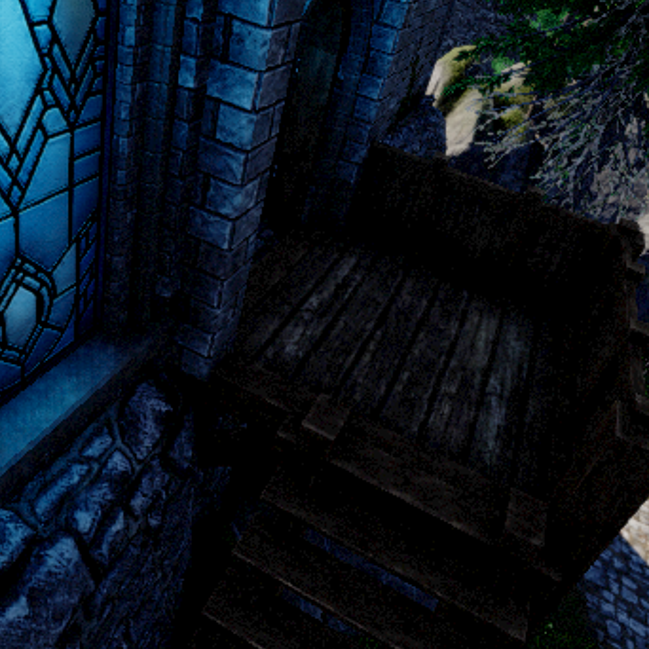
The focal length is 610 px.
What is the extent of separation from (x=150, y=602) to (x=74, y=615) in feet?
4.53

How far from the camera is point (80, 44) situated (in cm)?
255

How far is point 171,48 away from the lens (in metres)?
2.88

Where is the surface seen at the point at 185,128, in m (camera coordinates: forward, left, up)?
(3.42, 0.83, 1.16)

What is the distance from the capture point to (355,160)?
650 cm

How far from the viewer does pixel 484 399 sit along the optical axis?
17.7 feet

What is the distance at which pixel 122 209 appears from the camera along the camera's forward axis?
10.9 feet

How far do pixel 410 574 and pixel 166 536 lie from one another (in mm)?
1967

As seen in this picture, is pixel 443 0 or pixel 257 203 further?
pixel 443 0

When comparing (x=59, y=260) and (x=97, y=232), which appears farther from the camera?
(x=97, y=232)

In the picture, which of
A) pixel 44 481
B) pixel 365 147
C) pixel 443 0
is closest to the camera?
pixel 44 481

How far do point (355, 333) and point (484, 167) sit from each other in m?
8.06

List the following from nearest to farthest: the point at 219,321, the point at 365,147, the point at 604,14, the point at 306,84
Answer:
the point at 219,321 < the point at 306,84 < the point at 365,147 < the point at 604,14

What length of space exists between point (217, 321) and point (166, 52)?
1989mm

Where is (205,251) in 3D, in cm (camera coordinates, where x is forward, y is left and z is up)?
(404, 81, 51)

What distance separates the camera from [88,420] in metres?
4.11

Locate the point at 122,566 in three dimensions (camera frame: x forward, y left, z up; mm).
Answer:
(4188, 1362, -1581)

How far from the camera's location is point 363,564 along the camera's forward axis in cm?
992

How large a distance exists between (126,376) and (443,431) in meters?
2.48

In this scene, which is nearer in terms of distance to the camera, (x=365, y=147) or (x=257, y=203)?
(x=257, y=203)

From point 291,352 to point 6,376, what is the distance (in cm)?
249

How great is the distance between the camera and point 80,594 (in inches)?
147

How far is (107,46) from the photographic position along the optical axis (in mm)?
2711
